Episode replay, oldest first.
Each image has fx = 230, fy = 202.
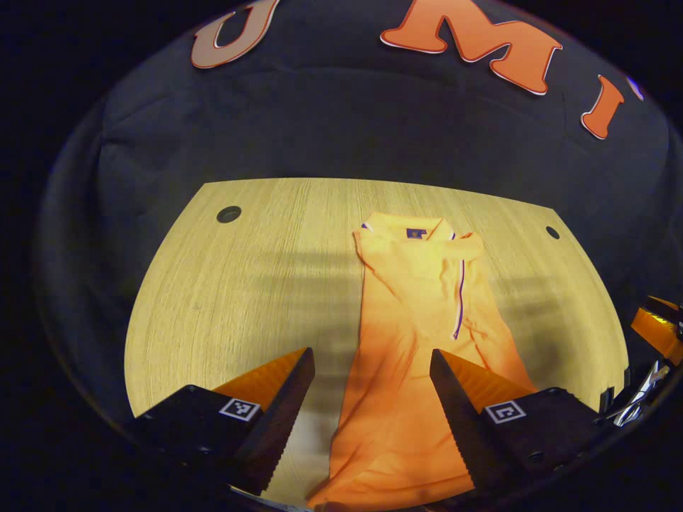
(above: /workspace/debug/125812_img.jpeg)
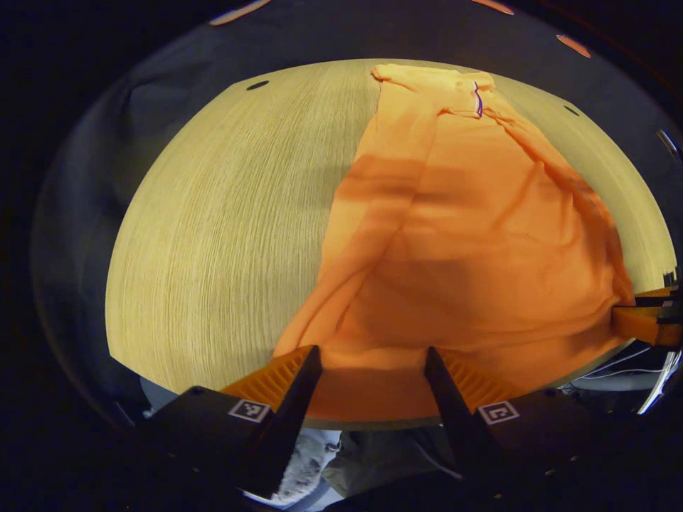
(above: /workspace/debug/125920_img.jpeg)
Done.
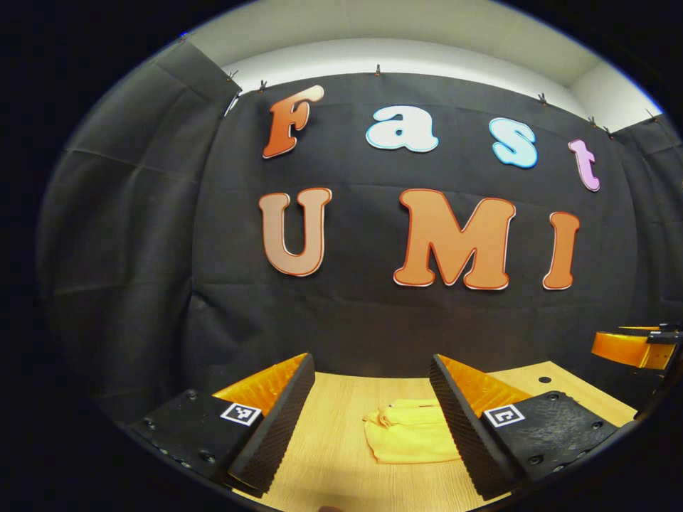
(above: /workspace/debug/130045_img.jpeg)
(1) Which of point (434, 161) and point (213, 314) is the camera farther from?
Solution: point (213, 314)
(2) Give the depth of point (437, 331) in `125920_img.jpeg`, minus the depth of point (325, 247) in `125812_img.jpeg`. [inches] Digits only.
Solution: -10.2
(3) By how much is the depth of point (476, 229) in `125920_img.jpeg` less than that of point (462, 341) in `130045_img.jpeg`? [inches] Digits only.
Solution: 18.6
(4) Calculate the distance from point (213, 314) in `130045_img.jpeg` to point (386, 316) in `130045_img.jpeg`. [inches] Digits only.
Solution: 25.8
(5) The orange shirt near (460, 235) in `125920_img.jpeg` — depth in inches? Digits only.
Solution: 6.3
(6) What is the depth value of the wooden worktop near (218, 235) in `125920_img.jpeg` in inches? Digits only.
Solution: 8.1
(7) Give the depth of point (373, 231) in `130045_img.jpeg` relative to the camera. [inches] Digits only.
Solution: 26.5
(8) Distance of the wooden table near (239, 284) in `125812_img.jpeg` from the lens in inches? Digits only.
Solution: 13.4
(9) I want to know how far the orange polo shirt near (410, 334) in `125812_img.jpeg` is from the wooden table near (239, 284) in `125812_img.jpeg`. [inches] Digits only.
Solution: 10.8
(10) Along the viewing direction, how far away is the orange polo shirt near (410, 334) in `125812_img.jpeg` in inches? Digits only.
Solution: 11.2
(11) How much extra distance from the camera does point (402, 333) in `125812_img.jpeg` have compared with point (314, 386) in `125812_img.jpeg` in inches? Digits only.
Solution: 1.7
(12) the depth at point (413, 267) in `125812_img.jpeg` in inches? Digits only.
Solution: 14.0
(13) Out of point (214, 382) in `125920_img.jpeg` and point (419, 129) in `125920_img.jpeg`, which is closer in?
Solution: point (214, 382) in `125920_img.jpeg`
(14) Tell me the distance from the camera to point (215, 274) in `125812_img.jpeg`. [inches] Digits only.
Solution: 13.8
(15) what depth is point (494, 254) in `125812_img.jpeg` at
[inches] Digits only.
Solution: 15.8
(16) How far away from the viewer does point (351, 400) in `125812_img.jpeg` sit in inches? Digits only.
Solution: 8.9
